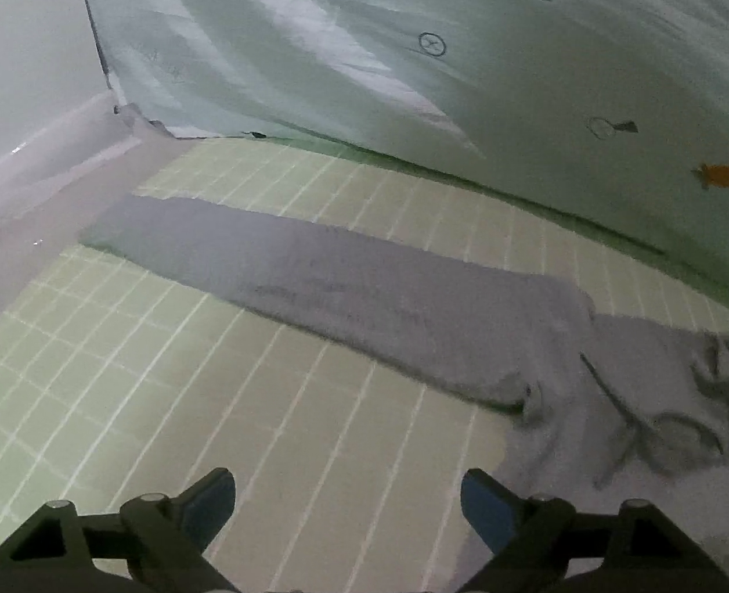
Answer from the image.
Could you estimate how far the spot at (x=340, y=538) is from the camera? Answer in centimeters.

21.0 centimeters

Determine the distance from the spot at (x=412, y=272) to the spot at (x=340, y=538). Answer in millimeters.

230 millimeters

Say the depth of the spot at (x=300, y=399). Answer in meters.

0.277 meters

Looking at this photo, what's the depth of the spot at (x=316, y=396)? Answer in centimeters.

28.0 centimeters

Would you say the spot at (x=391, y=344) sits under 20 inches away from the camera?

yes

